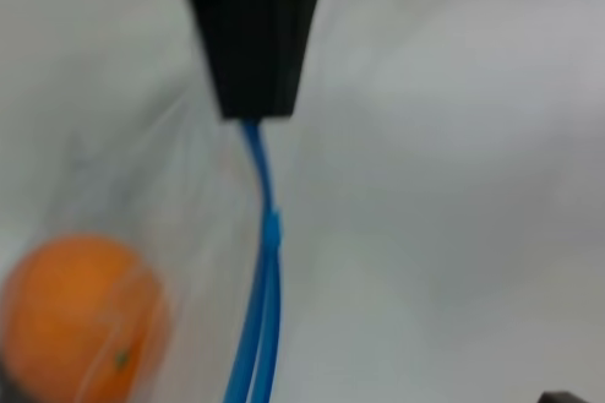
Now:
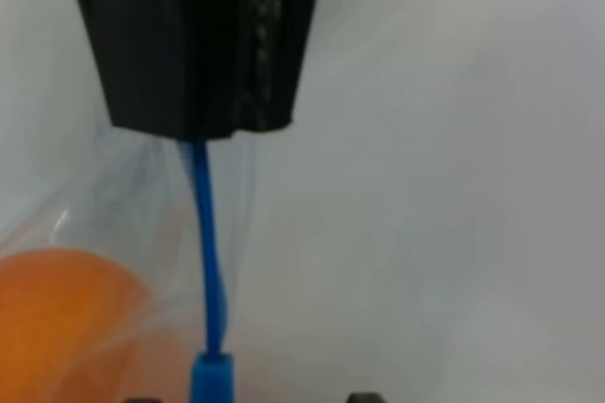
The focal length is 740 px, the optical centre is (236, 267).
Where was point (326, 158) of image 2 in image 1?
[248, 177]
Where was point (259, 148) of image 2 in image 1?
[198, 175]
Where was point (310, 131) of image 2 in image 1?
[234, 162]
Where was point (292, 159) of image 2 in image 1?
[224, 180]
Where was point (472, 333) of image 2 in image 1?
[356, 265]
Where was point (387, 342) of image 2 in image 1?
[306, 279]
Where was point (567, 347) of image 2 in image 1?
[408, 262]
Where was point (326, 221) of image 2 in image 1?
[255, 215]
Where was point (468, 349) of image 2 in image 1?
[355, 274]
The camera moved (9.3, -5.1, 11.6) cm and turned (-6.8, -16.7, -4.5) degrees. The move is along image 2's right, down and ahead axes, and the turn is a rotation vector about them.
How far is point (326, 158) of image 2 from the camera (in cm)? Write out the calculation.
Match in image 1: (248, 177)
Lens distortion: small
Corrected for the turn = (248, 177) rotated by (6.8, 16.7, 4.5) degrees = (485, 89)
Parallax in x = 485 - 326 = 159 px
Pixels from centre = 485 - 236 = 249 px
Depth = (focal length · move right - pixels from centre · move ahead) / parallax = (740 · 9.3 - 249 · 11.6) / 159 = (6882 - 2888.4) / 159 = 3993.6 / 159 = 25.1 cm
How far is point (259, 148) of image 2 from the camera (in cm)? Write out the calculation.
Match in image 1: (198, 175)
Lens distortion: small
Corrected for the turn = (198, 175) rotated by (6.8, 16.7, 4.5) degrees = (430, 85)
Parallax in x = 430 - 259 = 171 px
Pixels from centre = 430 - 236 = 194 px
Depth = (focal length · move right - pixels from centre · move ahead) / parallax = (740 · 9.3 - 194 · 11.6) / 171 = (6882 - 2250.4) / 171 = 4631.6 / 171 = 27.1 cm
